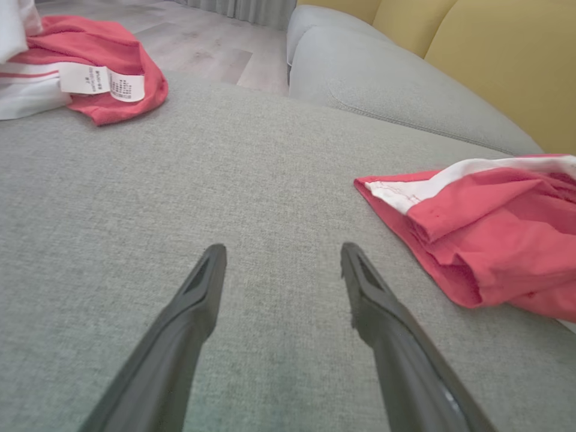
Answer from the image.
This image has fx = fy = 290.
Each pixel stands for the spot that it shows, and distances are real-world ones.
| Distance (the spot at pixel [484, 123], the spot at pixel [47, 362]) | 79.4 cm |
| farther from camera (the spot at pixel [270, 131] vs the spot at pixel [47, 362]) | The spot at pixel [270, 131] |
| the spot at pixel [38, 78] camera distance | 21.1 cm |
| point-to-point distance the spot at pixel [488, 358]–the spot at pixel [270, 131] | 22.8 cm |
